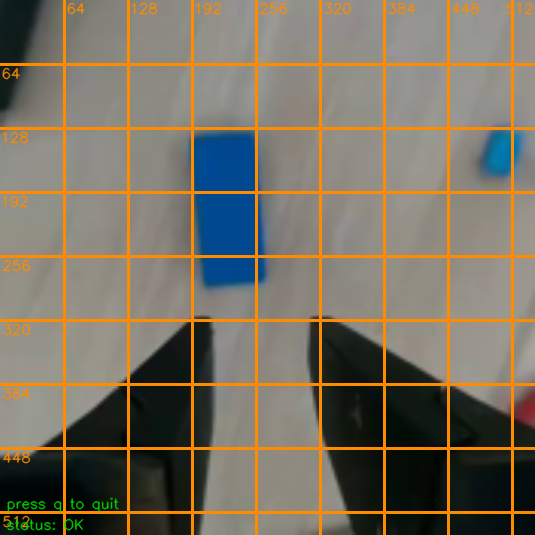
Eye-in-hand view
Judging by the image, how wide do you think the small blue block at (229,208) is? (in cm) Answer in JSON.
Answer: {"result_cm": 2.1}
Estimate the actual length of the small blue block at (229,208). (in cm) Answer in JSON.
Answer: {"result_cm": 4.8}
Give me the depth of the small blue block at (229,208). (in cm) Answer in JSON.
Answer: {"result_cm": 16.9}
